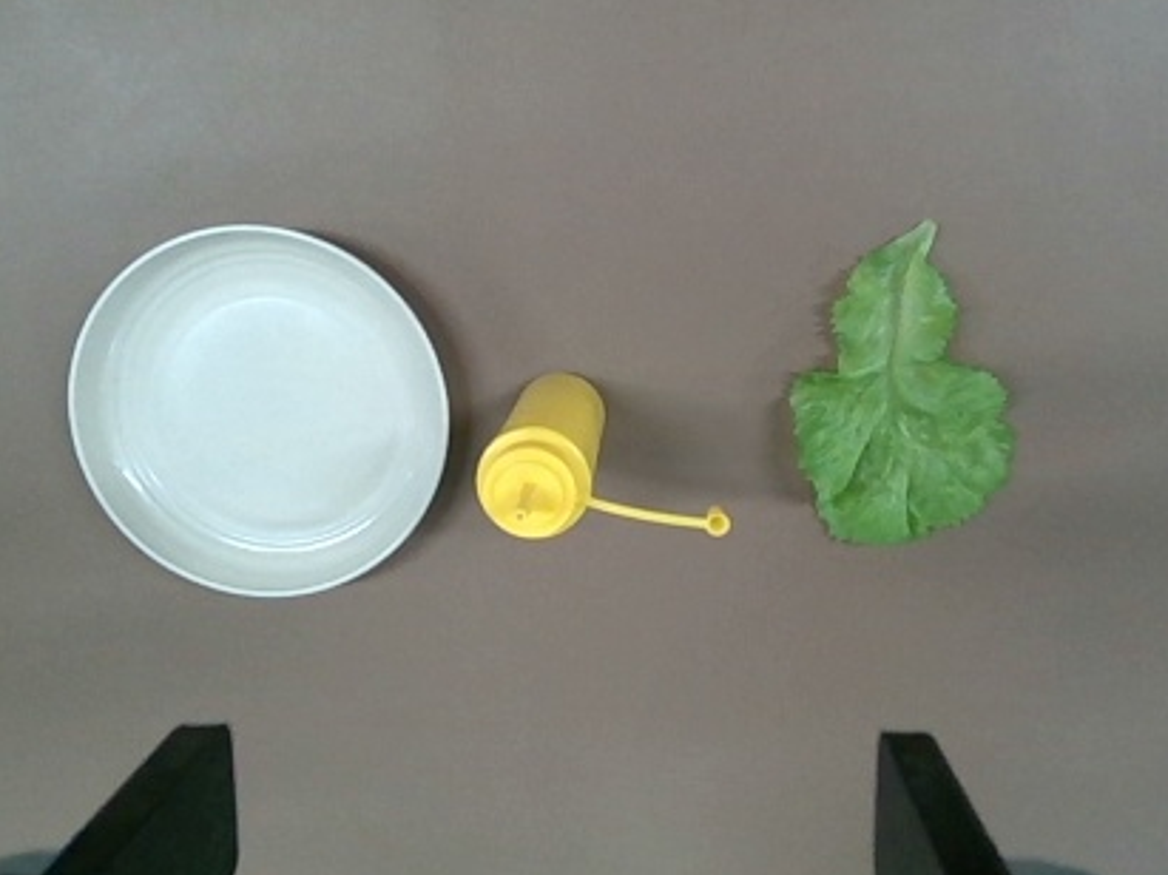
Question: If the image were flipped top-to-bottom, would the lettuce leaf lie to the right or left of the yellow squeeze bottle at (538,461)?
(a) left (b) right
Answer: (b) right

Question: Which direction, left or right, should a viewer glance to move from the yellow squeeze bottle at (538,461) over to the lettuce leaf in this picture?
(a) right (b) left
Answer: (a) right

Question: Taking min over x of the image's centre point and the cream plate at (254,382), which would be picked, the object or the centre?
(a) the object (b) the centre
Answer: (a) the object

